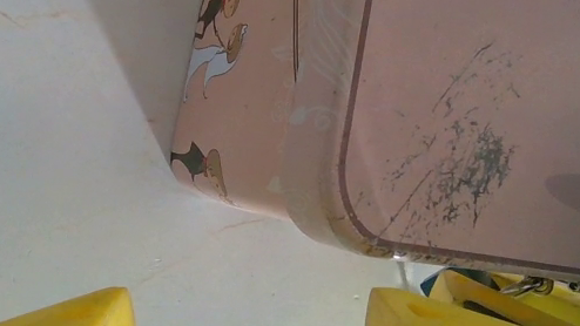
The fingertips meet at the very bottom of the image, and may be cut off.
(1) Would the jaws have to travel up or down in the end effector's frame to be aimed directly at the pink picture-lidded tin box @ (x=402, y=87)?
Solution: up
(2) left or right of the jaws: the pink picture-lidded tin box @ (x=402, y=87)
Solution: right
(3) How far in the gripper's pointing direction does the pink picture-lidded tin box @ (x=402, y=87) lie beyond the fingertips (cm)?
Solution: 1.1
